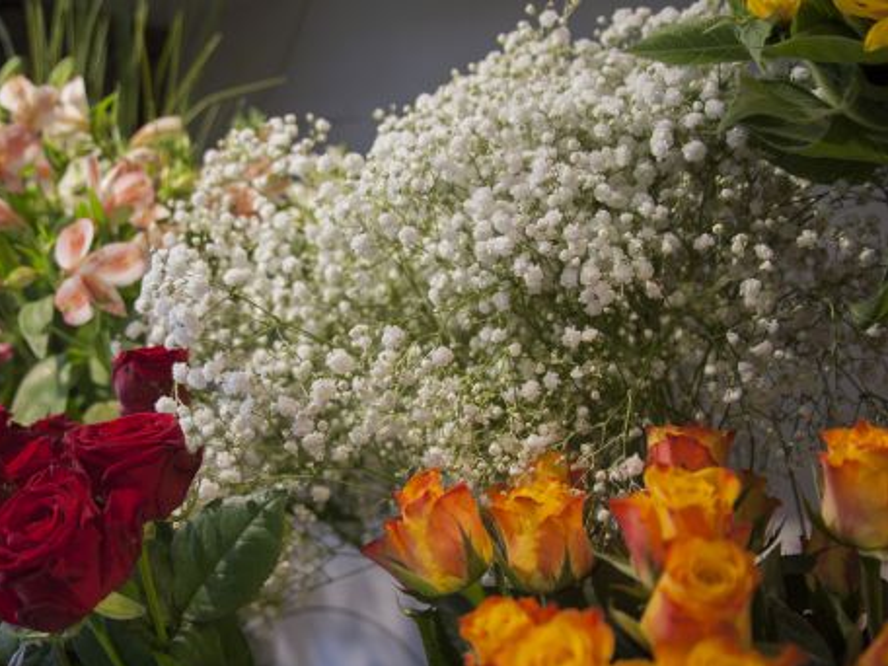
The estimated depth of the red rose at column 53, row 554 from the camera is 72.1cm.
The dark green leaf at column 694, row 43 appears at a camera distance of 83.0cm.
The picture puts point column 444, row 415 at a depth of 88.2cm.
Point column 678, row 211 is at a depth of 89.1cm.
Straight-line distance, the dark green leaf at column 694, row 43 to the red rose at column 53, row 554: 34.5cm.
The range from the camera to point column 526, row 110 is 89.4cm.
The distance from the camera to point column 409, row 277 is 95.4cm.
